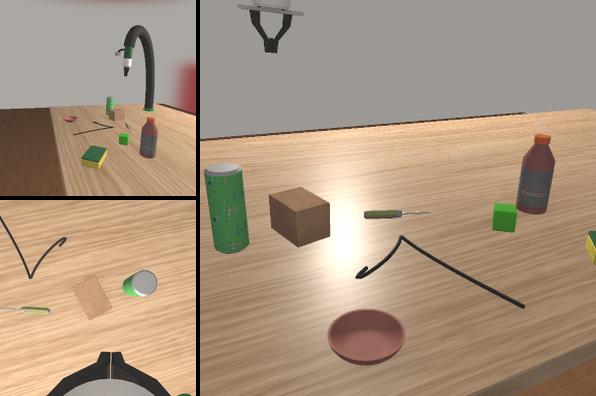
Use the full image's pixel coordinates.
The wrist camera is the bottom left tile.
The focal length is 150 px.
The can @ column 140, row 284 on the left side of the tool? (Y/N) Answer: N
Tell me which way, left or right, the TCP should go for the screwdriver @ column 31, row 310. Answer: Pretty sure it's left.
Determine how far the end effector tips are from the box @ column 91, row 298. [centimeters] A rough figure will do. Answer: It's 24 cm.
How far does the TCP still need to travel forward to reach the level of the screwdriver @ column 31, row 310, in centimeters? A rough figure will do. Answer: The screwdriver @ column 31, row 310: 26 cm.
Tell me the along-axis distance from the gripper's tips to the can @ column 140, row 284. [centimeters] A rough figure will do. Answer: 16 cm.
